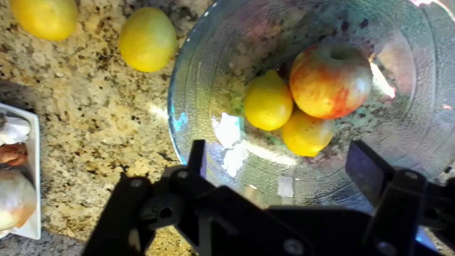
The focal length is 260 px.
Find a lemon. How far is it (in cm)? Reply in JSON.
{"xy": [147, 41], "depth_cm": 26.7}
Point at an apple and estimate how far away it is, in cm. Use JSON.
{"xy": [331, 77], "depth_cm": 24.6}
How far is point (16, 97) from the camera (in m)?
0.366
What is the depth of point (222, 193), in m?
0.095
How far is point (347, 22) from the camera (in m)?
0.296
